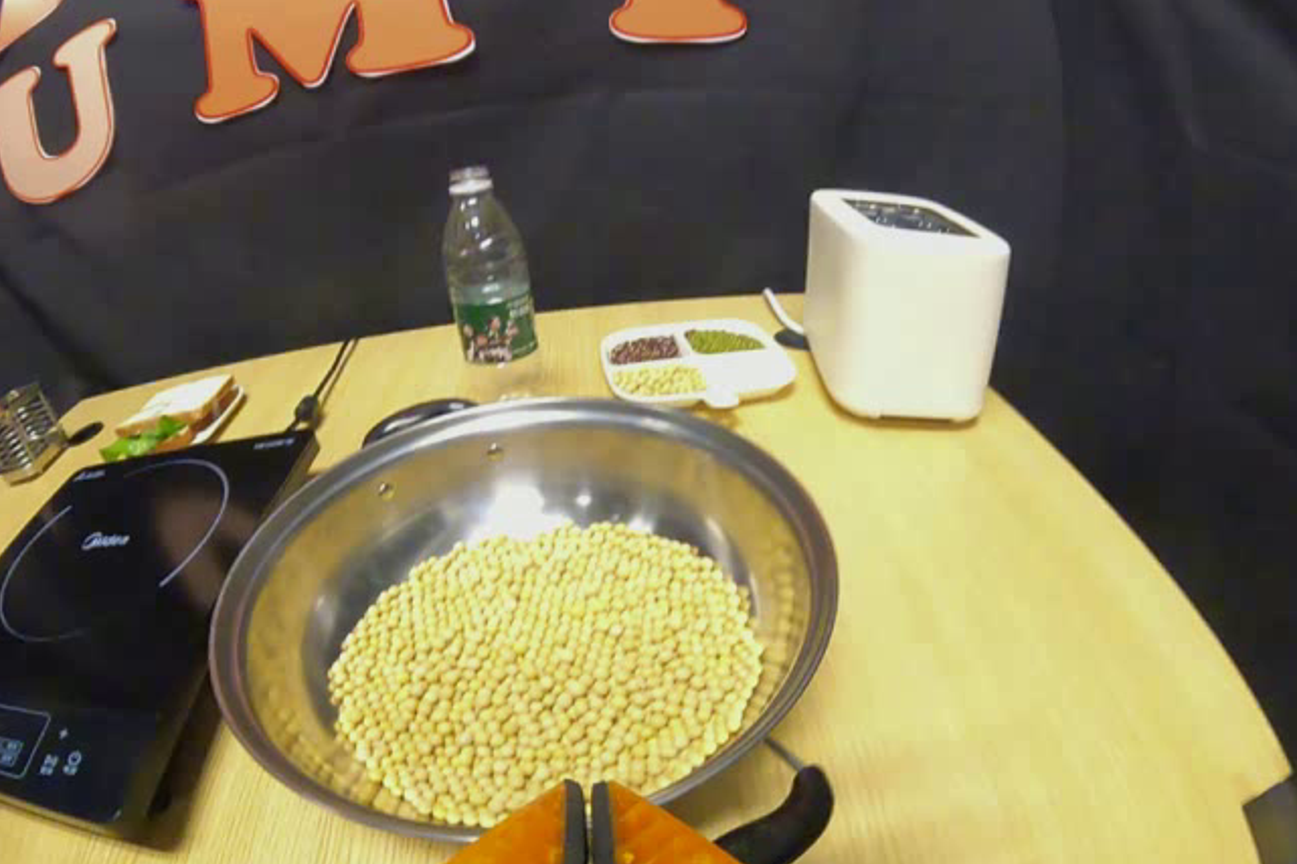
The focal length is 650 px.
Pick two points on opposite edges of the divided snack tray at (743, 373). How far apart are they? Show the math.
Real size ≈ 16.2 cm
Edge pixels: (601, 363), (792, 363)
Size in pixels = 792 - 601 = 191 px
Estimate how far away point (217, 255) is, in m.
0.691
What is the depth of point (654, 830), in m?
0.115
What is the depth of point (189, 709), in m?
0.251
